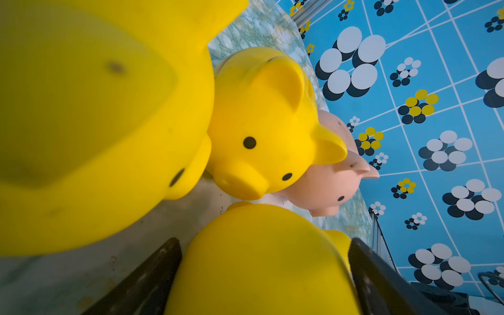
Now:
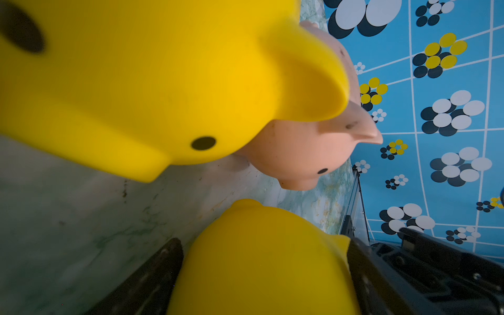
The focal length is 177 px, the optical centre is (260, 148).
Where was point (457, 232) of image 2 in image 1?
[497, 273]
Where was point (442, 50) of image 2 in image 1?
[420, 101]
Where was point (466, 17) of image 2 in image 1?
[431, 77]
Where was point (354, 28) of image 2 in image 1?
[344, 92]
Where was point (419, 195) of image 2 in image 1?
[443, 234]
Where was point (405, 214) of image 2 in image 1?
[435, 257]
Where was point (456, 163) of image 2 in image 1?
[467, 196]
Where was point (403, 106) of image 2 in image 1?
[401, 148]
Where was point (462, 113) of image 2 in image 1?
[455, 149]
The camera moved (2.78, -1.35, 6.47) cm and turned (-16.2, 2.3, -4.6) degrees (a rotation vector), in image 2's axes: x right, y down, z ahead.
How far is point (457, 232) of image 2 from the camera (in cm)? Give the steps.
Match in image 1: (497, 273)
Lens distortion: small, but non-square pixels can throw off triangulation
Depth by eye ≈ 51.7 cm
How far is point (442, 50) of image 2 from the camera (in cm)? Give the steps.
Match in image 1: (420, 101)
Lens distortion: small, but non-square pixels can throw off triangulation
Depth by eye ≈ 42.1 cm
